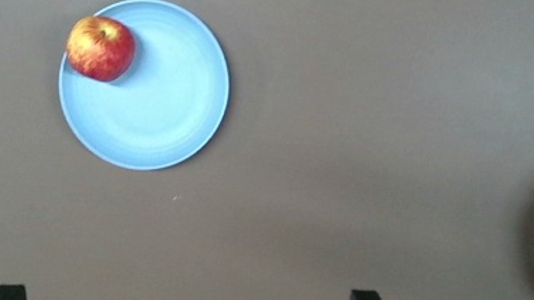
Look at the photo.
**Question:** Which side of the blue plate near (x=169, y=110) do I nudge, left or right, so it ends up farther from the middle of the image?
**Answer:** Right

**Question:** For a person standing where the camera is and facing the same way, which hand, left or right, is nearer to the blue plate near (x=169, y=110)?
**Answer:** Left

